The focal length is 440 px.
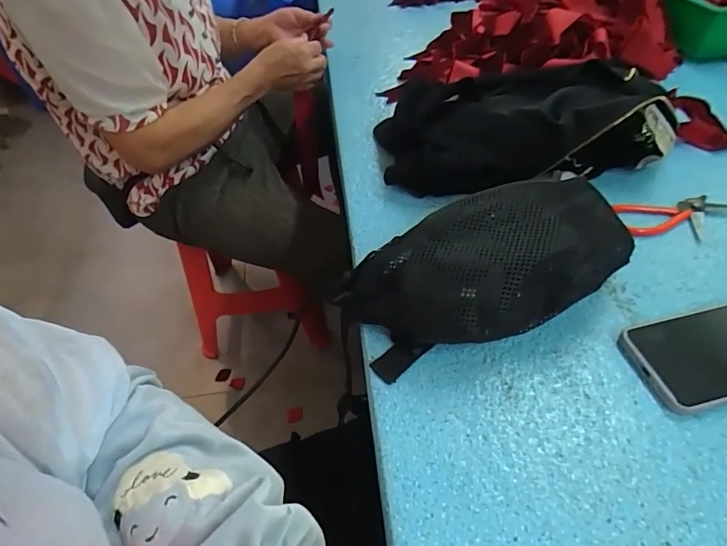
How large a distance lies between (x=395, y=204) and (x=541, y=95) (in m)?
0.205

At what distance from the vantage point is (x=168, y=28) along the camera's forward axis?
24.73 inches

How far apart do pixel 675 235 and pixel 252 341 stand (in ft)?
3.232

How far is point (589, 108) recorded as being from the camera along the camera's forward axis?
473 mm

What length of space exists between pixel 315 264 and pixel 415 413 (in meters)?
0.492

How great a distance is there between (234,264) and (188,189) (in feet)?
2.133

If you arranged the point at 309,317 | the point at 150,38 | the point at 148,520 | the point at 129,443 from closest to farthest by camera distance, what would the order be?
1. the point at 148,520
2. the point at 129,443
3. the point at 150,38
4. the point at 309,317

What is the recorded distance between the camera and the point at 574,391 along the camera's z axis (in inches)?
13.79

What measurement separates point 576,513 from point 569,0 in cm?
76.8

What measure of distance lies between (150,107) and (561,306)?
0.579m

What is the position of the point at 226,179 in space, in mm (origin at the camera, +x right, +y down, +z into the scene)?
(-237, -162, 752)

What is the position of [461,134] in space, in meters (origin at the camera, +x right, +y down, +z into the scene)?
(0.114, -0.162, 0.510)

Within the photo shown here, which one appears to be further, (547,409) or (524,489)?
(547,409)

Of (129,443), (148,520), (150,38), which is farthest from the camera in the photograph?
(150,38)

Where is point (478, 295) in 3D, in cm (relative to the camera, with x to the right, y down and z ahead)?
(8.8, 1.7, 33.1)

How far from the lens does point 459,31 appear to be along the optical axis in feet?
2.374

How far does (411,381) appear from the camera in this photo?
361 millimetres

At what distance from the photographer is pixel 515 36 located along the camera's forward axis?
638 mm

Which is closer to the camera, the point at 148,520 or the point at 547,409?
the point at 148,520

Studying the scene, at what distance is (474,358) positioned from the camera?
37.3 centimetres

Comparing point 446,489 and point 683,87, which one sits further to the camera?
point 683,87

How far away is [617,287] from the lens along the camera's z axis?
0.416 m

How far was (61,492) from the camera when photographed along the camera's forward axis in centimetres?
22.7
